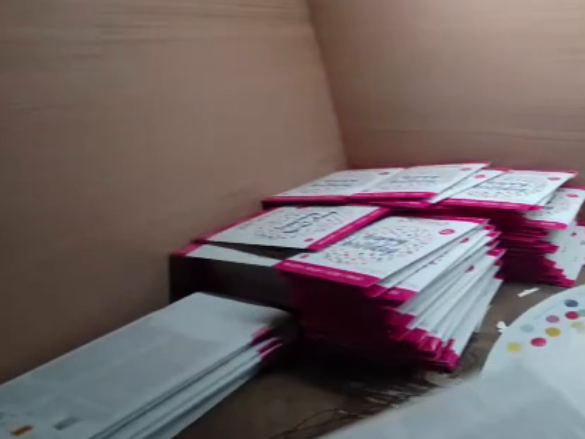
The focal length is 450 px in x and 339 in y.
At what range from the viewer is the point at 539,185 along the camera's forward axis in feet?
1.697

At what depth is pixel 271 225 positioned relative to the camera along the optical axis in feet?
1.979

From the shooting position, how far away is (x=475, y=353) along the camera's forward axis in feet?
1.362

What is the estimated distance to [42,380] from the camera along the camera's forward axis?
1.623 ft

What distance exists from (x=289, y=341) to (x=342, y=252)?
0.128m

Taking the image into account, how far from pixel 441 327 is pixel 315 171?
45.8 centimetres

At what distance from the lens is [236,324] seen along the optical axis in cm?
50.8

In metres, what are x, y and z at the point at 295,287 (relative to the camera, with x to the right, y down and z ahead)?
(0.003, 0.090, 0.483)

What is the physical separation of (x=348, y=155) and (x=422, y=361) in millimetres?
534

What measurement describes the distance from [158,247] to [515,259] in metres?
0.419

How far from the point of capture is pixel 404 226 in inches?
20.11

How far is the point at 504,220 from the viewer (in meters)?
0.481

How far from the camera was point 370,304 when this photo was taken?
1.342 feet

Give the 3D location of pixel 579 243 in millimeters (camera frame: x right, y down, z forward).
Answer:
(401, 46, 567)

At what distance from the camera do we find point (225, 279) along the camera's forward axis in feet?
1.869

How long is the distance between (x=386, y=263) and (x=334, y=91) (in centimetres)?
46.2

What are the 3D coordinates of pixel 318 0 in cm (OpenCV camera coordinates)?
(3.9, -41.4, 70.3)
